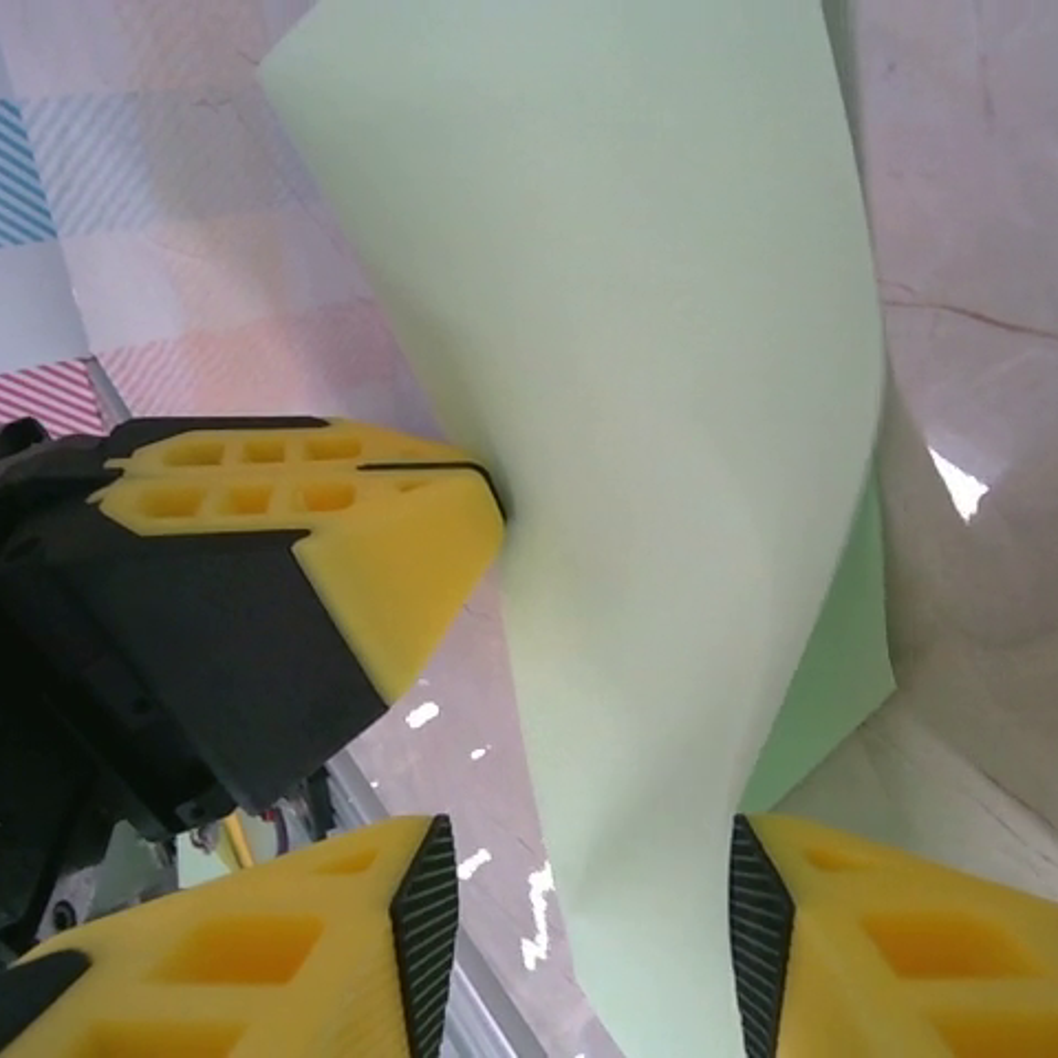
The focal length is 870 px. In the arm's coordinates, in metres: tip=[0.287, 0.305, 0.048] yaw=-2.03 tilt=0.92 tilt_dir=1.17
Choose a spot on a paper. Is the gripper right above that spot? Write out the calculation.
Paper: pixel (598, 199)
Spot straight below the gripper: (814, 716)
Offset right in the image ≈ -0.044 m
Offset up in the image ≈ 0.059 m
Image right, in the arm's axes = (cos(yaw), sin(yaw)) = (cos(-2.03), sin(-2.03)) = (-0.443, -0.896)
Image up, in the arm's axes = (-sin(yaw), cos(yaw)) = (0.896, -0.443)
Move = offset right × image right + offset up × image up = -0.044 × (-0.443, -0.896) + 0.059 × (0.896, -0.443) = (0.072, 0.013) m
New position = tip + move = (0.287, 0.305) + (0.072, 0.013) = (0.359, 0.318) m
Length of the move = √(0.072² + 0.013²) = 0.073 m
Lined up (within 0.02 m)? 0.073 ≥ 0.02, so no
